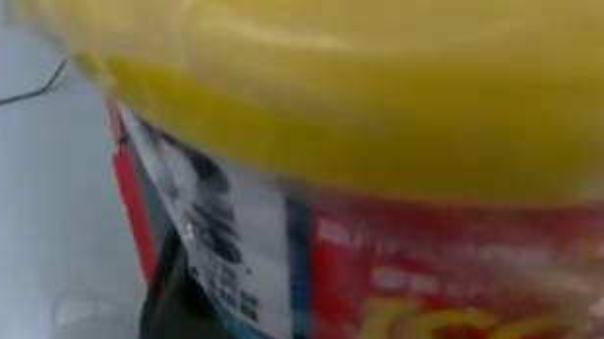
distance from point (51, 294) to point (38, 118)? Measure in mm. It's about 390 millimetres.
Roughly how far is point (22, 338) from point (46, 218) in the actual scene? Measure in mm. That's roughly 228 millimetres.
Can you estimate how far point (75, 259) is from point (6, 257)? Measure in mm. Looks like 121 millimetres.
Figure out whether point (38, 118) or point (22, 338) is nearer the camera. Point (22, 338) is in front.
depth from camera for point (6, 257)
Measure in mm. Approximately 1181 millimetres.
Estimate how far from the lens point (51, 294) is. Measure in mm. Estimated at 1153 millimetres.
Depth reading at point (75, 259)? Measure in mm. About 1192 millimetres from the camera.
